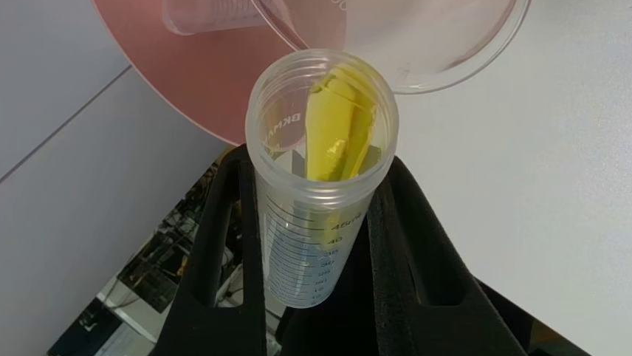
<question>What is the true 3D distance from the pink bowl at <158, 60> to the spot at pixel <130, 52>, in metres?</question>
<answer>0.017 m</answer>
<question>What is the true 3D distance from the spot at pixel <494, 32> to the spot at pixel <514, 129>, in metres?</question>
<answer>0.172 m</answer>
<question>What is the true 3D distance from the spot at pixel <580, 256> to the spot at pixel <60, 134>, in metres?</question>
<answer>0.409 m</answer>
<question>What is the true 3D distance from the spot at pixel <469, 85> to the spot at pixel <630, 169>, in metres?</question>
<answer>0.087 m</answer>
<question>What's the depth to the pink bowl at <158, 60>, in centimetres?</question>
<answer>28.9 cm</answer>
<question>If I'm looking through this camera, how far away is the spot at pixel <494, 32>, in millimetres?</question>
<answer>111 mm</answer>
